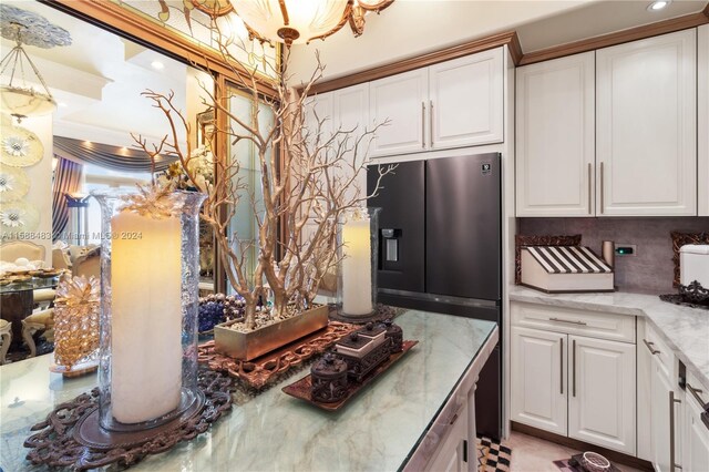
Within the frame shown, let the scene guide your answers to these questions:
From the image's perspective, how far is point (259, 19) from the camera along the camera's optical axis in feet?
3.90

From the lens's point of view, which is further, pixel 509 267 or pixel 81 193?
pixel 509 267

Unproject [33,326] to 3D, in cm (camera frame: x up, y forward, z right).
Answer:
(-38, 139, -135)

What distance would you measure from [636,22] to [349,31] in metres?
1.83

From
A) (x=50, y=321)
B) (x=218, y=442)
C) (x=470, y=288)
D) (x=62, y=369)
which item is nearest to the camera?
(x=218, y=442)

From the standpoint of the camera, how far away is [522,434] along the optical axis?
2074 millimetres

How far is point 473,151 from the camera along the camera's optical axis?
2111mm

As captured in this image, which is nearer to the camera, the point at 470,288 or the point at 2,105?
the point at 2,105

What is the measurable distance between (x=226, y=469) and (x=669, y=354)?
5.81ft

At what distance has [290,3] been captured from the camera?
1.13 metres

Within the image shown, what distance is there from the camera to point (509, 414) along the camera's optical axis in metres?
2.05

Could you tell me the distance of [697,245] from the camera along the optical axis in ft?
5.59

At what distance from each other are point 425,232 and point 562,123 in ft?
3.74

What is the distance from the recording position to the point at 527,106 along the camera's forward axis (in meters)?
2.26

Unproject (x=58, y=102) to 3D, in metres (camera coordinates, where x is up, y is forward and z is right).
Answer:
(0.61, 1.50, -1.35)

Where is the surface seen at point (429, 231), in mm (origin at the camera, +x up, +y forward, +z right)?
(33, 2160, 492)

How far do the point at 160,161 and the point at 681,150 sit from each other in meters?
2.88

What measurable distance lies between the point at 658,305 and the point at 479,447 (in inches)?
49.7

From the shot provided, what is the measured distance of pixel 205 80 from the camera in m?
2.21

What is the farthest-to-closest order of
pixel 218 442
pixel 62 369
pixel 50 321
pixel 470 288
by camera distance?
pixel 470 288 → pixel 50 321 → pixel 62 369 → pixel 218 442

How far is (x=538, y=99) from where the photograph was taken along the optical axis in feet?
7.30

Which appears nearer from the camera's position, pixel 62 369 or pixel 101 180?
pixel 62 369

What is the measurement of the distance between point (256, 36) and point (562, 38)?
1.87m
